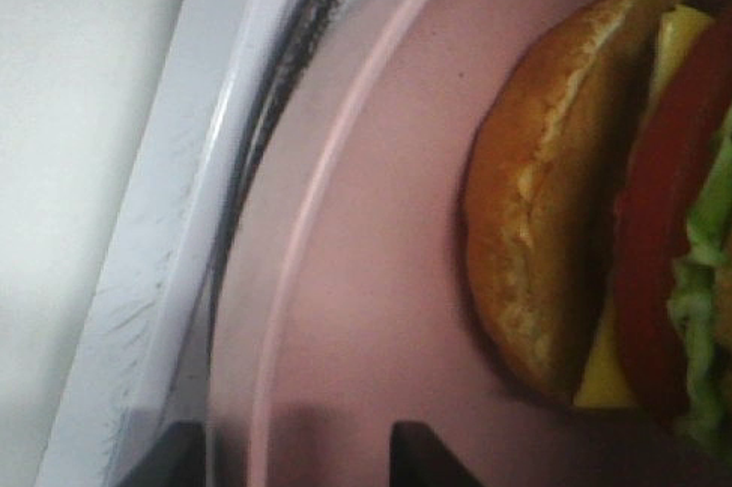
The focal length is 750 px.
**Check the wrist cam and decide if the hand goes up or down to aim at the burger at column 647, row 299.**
Up

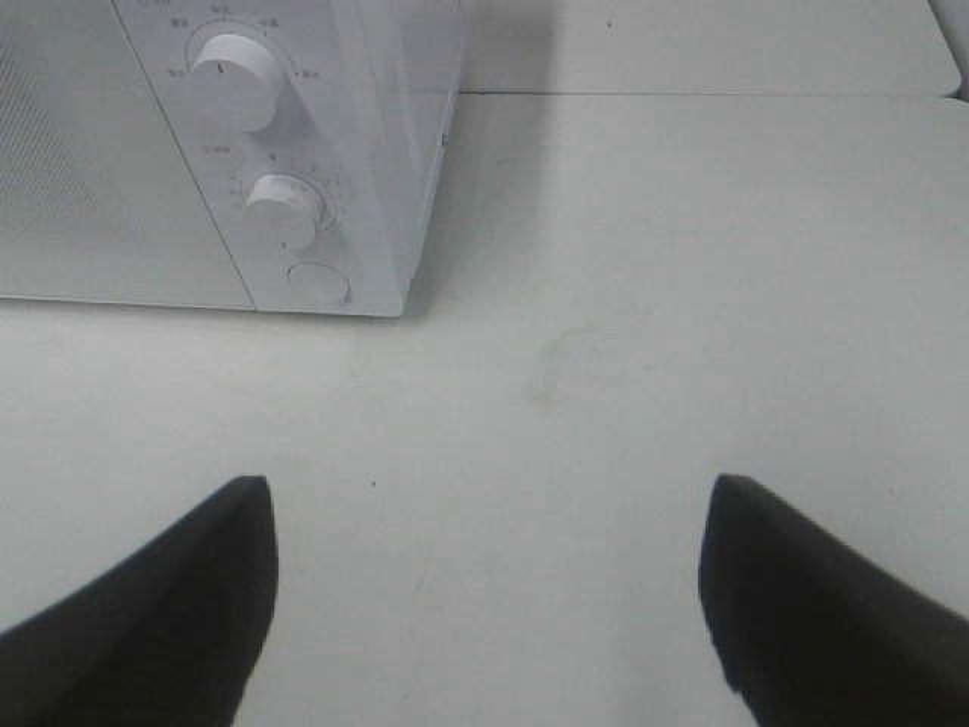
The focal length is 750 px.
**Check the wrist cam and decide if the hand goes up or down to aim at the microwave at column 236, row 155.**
Up

